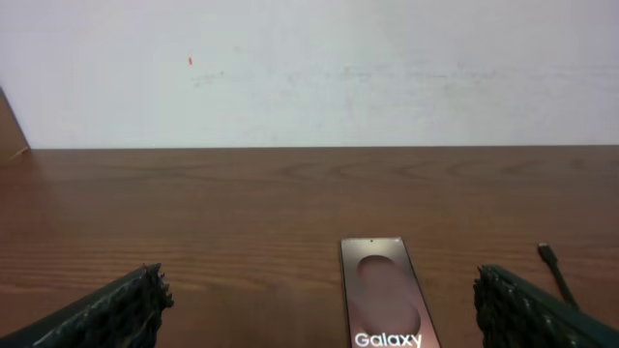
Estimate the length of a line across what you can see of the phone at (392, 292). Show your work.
True size ≈ 7.6 cm
Edges: (345, 298), (420, 290)
Apparent size = sqrt((420 - 345)^2 + (298 - 290)^2) = 75 px
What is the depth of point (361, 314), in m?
0.290
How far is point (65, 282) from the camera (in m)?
0.333
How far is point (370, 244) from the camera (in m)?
0.369
